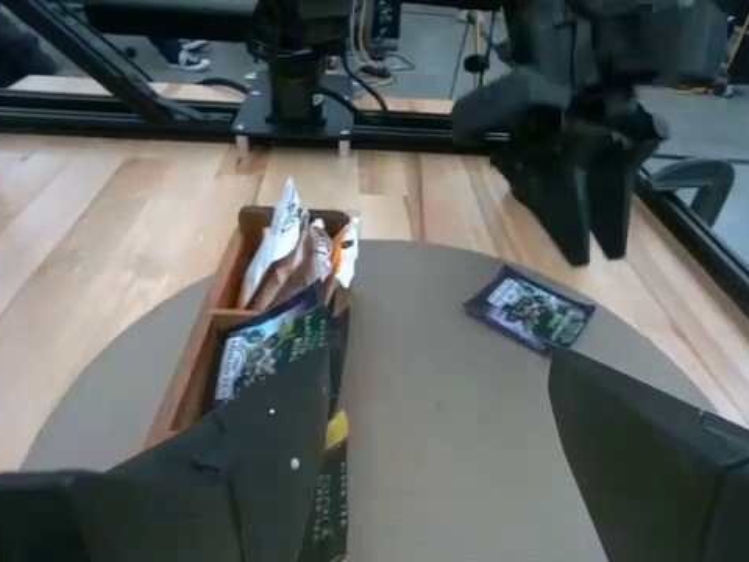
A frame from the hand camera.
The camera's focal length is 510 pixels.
Is the dark tea sachet seen at (529,311)'s width under 0.17 m? Answer yes or no.
yes

How far back from the lens is the dark tea sachet seen at (529,311)? A rough figure will do.
0.36 m

